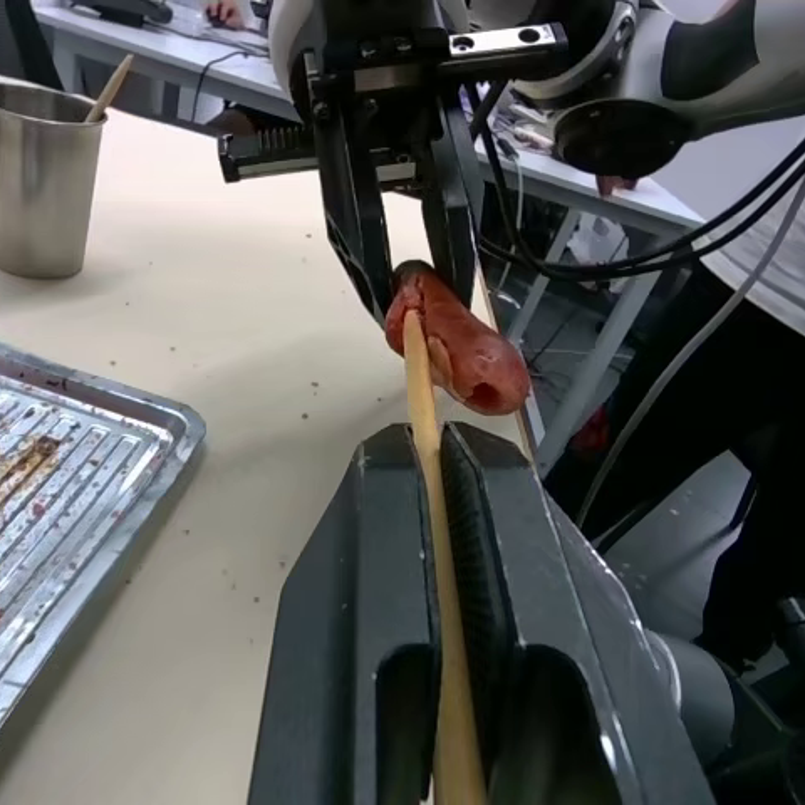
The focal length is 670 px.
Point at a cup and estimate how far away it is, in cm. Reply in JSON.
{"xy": [36, 141], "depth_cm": 31.5}
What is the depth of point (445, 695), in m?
0.07
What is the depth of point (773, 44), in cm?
29.2
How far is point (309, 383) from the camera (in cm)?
32.6
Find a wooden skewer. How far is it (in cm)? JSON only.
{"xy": [457, 758], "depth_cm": 6.4}
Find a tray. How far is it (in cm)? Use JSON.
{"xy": [9, 477], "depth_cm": 22.4}
